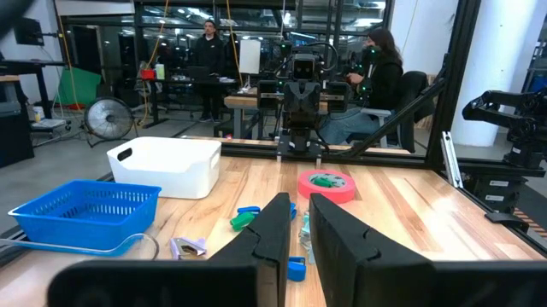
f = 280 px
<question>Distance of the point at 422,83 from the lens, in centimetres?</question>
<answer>207.2</answer>
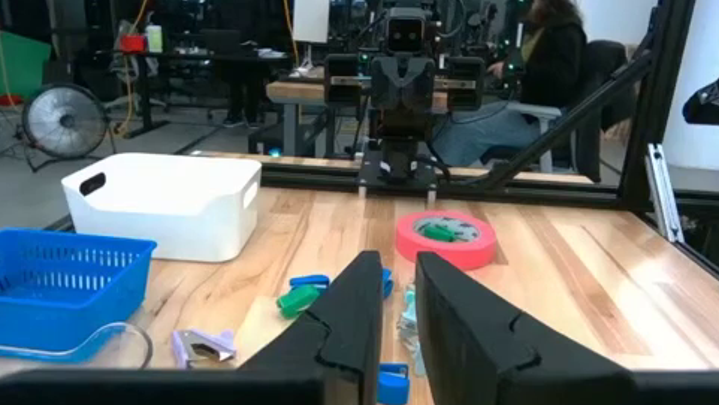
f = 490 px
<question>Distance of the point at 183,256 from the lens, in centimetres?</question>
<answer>52.0</answer>
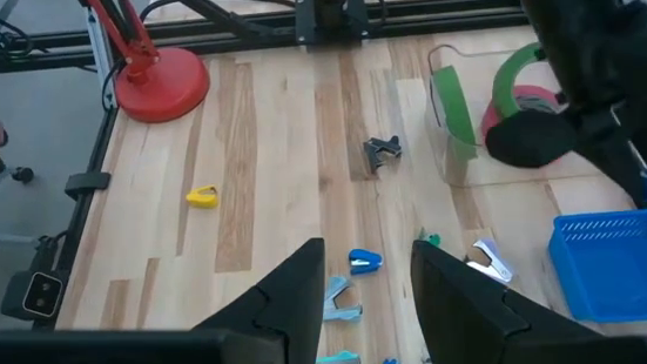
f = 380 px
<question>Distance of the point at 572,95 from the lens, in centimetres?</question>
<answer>29.5</answer>
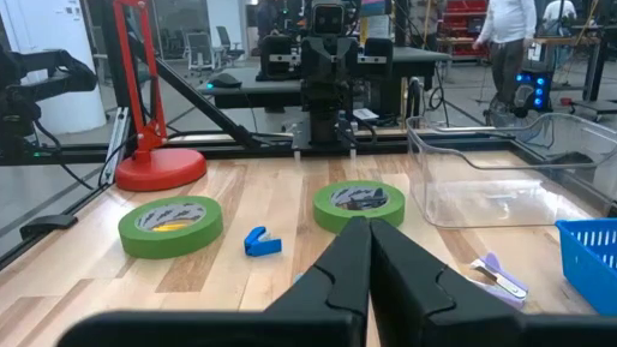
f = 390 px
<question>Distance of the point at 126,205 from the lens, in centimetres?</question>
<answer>59.1</answer>
